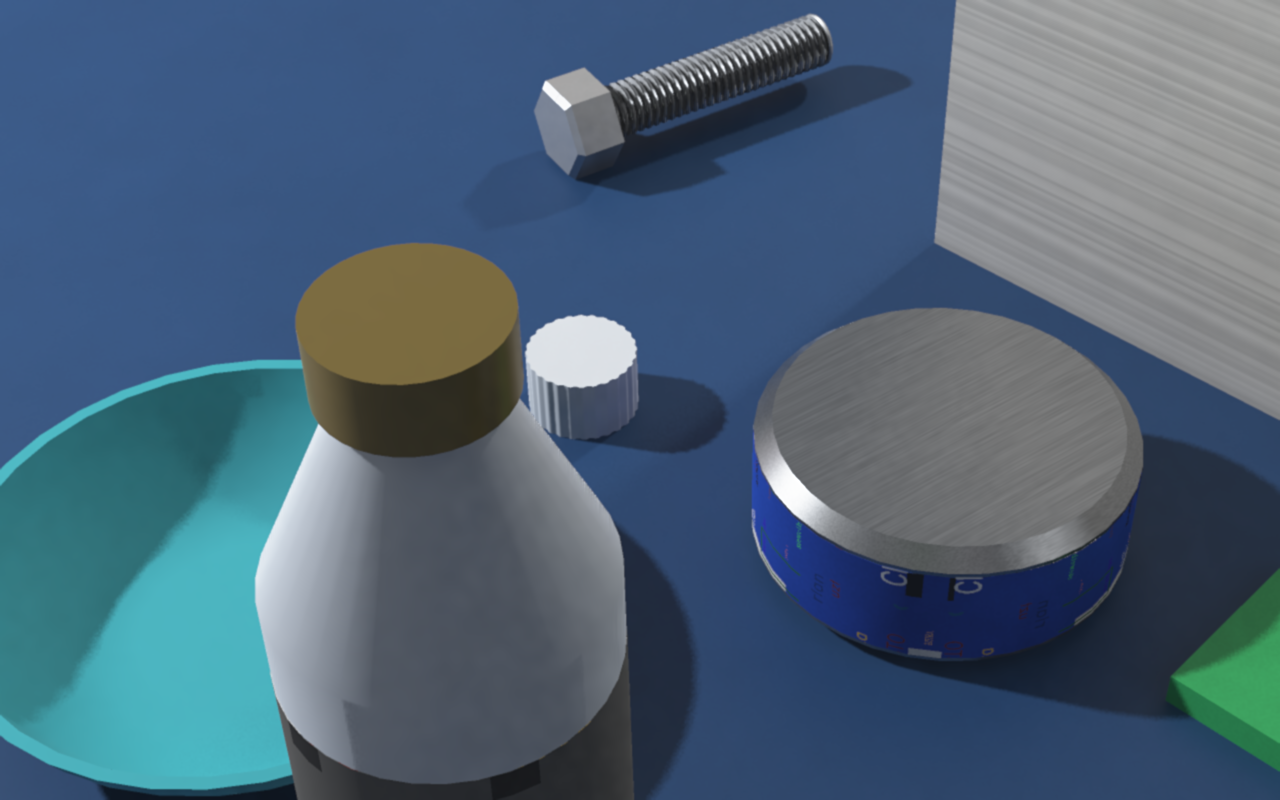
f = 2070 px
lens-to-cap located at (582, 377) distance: 493 mm
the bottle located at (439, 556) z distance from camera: 285 mm
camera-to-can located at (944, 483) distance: 438 mm
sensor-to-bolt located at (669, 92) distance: 585 mm
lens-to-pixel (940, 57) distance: 624 mm
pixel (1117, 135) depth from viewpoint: 492 mm
